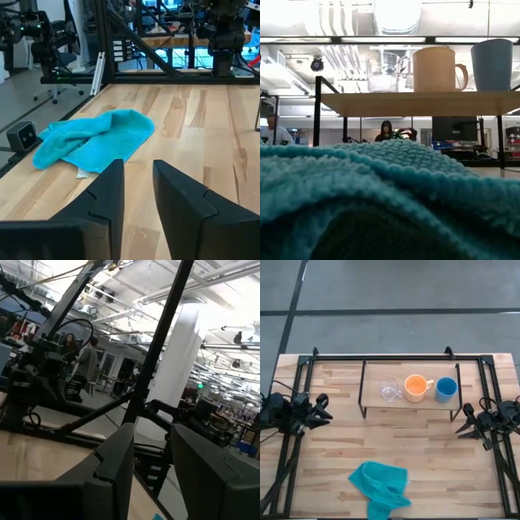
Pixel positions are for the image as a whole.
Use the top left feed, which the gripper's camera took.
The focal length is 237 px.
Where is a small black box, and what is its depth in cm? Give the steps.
Position in the image: (21, 135)
Edge pixels: (17, 122), (27, 150)
Size in pixels = sqrt((27 - 17)**2 + (150 - 122)**2) = 30 px
Physical size ~ 5.6 cm
Depth = focal length * physical size / size in pixels = 237 * 5.6 / 30 = 44.2 cm
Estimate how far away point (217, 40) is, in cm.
63.4
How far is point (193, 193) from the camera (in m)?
0.074
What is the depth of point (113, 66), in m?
0.805
